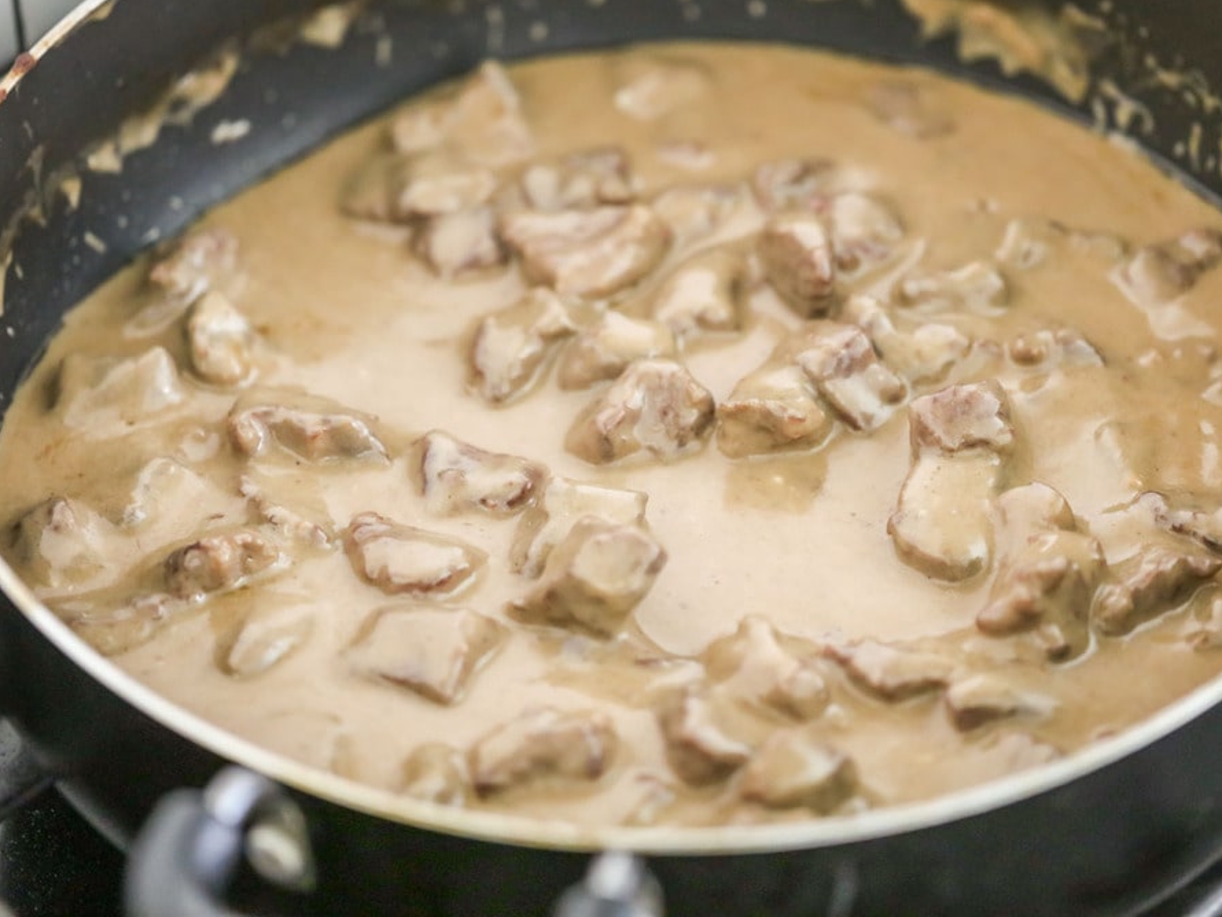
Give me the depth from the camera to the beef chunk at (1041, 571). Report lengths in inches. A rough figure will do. 20 inches
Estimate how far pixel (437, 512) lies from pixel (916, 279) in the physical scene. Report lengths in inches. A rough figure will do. 5 inches
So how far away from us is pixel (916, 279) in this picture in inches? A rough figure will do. 23 inches
